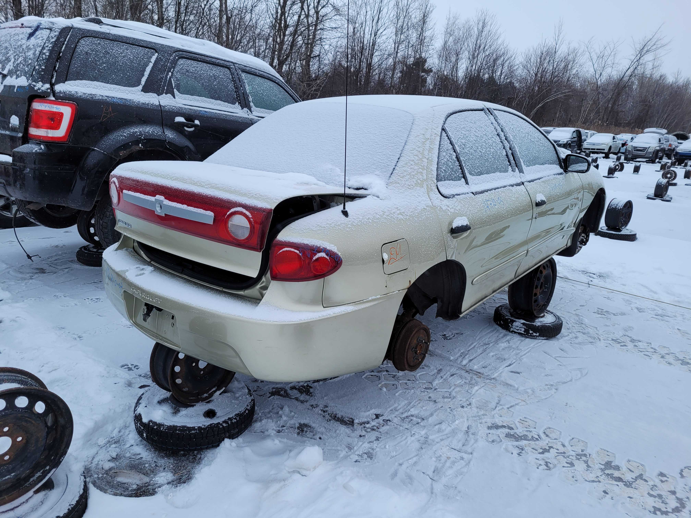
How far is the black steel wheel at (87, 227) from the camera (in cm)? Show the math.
Opposite edges: (92, 209), (100, 246)
Real size ≈ 36.7 cm
Size in pixels = √((100 − 92)² + (246 − 209)²) = 38 px
Focal length ≈ 430 px
Distance from the camera = focal length × real size / size in pixels = 430 × 36.7 / 38 = 415.3 cm
